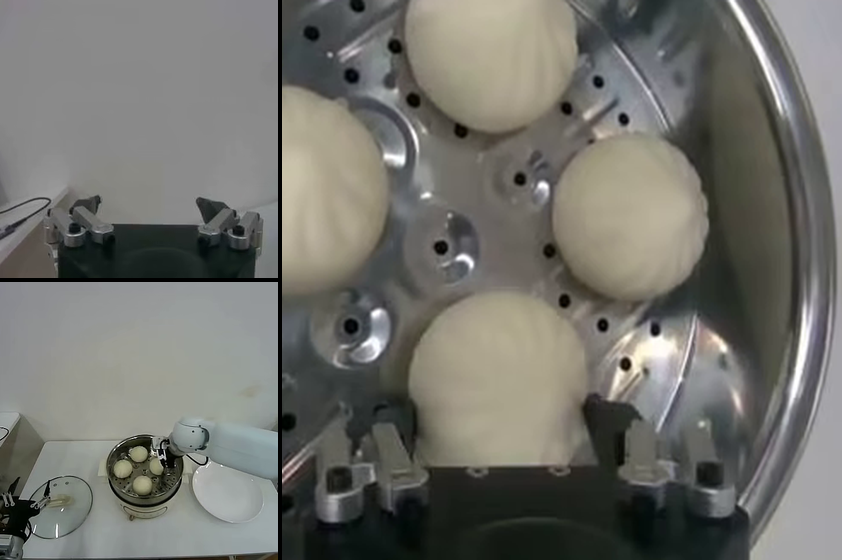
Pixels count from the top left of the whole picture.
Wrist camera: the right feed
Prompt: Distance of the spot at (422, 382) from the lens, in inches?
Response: 9.0 inches

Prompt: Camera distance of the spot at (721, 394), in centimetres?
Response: 27.2 centimetres

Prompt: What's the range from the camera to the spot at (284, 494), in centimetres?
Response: 20.2 centimetres

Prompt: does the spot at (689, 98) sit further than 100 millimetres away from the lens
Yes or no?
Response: Yes

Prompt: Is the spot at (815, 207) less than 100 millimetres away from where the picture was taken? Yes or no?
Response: No

